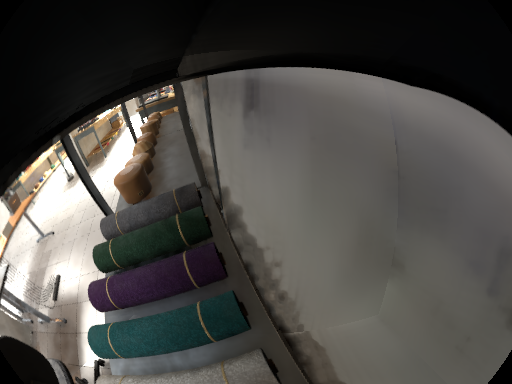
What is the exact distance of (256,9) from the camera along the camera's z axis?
2.8cm

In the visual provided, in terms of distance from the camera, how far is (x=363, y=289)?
104 millimetres

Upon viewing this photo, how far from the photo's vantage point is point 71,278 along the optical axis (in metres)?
0.995

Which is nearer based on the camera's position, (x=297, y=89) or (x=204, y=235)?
(x=297, y=89)

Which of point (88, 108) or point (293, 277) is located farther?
point (88, 108)

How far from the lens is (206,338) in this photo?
0.265 metres

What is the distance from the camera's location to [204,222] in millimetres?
491

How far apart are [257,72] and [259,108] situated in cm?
3.7

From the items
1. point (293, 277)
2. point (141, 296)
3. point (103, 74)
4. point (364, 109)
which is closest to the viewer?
point (364, 109)

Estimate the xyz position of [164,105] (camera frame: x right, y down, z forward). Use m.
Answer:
(-1.323, -1.250, 2.185)

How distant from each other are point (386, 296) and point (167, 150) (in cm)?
130.1

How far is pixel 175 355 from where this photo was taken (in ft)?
0.910

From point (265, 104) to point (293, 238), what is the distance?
0.148 meters

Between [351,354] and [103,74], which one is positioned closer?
[103,74]

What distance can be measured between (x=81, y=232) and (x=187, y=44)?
2.592 metres

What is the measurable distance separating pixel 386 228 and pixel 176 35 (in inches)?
6.80

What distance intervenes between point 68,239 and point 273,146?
9.213 ft

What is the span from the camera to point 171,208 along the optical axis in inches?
22.61

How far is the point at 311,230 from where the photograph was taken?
0.515 ft

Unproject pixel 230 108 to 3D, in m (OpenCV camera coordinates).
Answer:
(-0.039, -0.129, 0.259)

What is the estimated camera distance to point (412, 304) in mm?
61

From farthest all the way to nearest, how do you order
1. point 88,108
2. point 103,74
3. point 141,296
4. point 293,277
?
point 88,108
point 141,296
point 293,277
point 103,74

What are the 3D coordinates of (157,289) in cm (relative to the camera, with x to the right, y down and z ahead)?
(-23.5, 23.3, 34.5)
